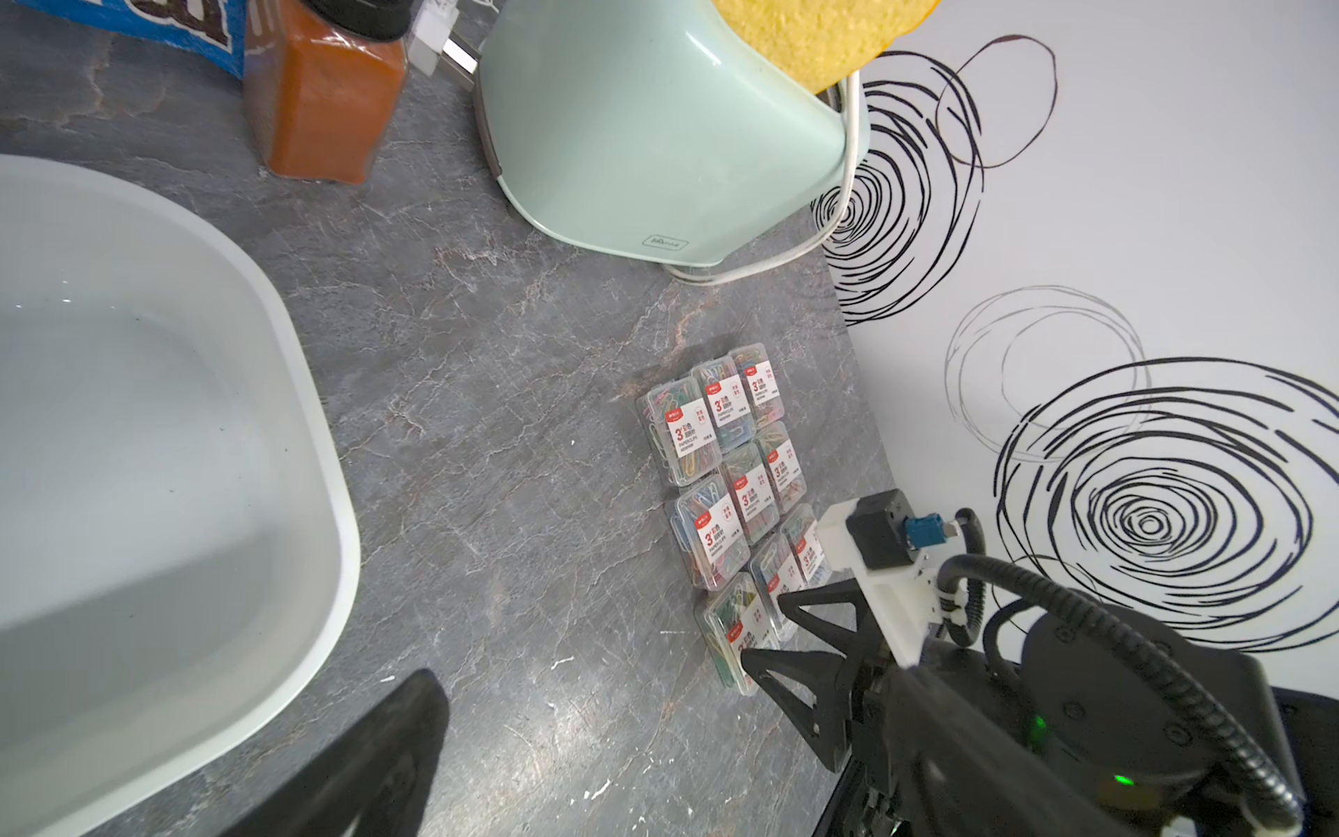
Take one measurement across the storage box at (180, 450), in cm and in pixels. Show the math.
Physical size ≈ 15.6 cm
Edges: (180, 206), (180, 779)
Apparent size = 779 - 206 = 573 px
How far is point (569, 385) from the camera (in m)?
0.314
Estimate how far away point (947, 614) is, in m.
0.252
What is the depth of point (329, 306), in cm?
22.7
